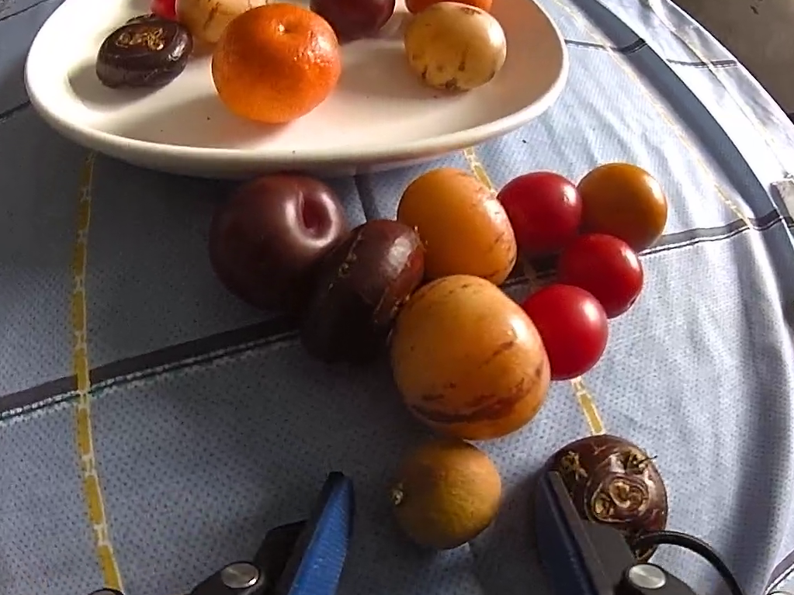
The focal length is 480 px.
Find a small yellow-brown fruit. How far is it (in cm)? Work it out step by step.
Position in the image: (445, 494)
Edges: (428, 546), (466, 443)
Size in the image = √((466 - 428)² + (546 - 443)²) = 110 px
Real size ≈ 2.8 cm
Depth = focal length · real size / size in the image = 480 · 2.8 / 110 = 12.2 cm
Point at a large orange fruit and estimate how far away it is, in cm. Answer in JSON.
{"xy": [469, 358], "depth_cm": 10.8}
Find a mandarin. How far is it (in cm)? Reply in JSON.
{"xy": [277, 63], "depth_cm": 12.6}
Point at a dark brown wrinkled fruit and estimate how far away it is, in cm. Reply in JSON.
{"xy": [615, 486], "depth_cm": 12.4}
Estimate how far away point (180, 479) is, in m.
0.116
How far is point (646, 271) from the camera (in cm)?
19.0
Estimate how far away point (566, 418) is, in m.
0.154
